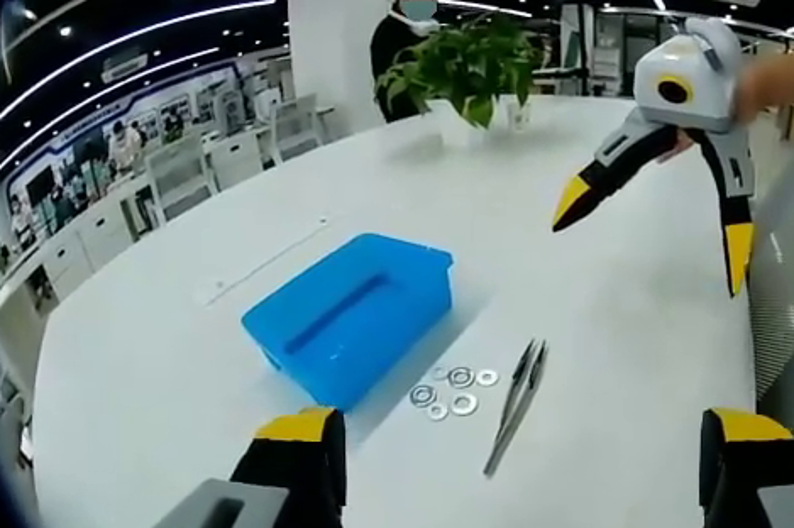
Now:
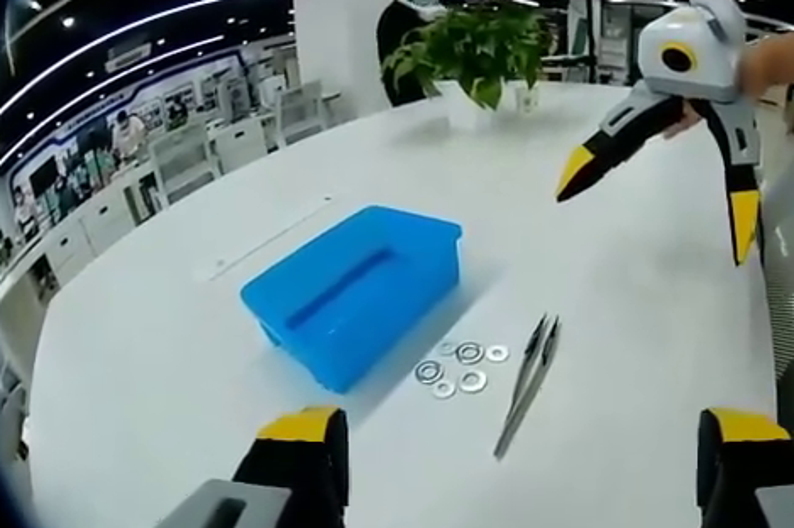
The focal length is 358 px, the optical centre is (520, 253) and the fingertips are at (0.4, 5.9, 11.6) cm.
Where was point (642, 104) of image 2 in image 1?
[637, 132]
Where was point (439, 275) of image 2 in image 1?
[432, 301]
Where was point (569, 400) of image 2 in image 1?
[559, 423]
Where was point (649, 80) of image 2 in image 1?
[644, 110]
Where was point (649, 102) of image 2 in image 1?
[644, 130]
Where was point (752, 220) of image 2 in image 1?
[746, 254]
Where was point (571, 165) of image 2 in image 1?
[567, 195]
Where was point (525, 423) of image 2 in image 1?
[513, 443]
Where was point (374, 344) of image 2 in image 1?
[371, 369]
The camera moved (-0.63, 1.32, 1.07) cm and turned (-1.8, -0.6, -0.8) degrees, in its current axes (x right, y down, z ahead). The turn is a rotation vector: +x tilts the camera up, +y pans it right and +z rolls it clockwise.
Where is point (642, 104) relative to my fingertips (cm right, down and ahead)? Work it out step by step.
Same point in image 1: (637, 132)
Lens distortion: too large to triangulate
Depth ~ 26.3 cm
Right of the camera ~ 10.0 cm
Down from the camera ~ -12.2 cm
Offset = (right, down, depth) - fingertips = (10.0, -12.2, 26.3) - (0.4, 5.9, 11.6) = (9.6, -18.1, 14.7) cm
Between the fingers? no
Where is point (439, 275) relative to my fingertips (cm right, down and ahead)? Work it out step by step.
Same point in image 1: (432, 301)
Lens distortion: too large to triangulate
Depth ~ 28.5 cm
Right of the camera ~ -6.6 cm
Down from the camera ~ 1.8 cm
Offset = (right, down, depth) - fingertips = (-6.6, 1.8, 28.5) - (0.4, 5.9, 11.6) = (-7.0, -4.1, 16.9) cm
Between the fingers? no
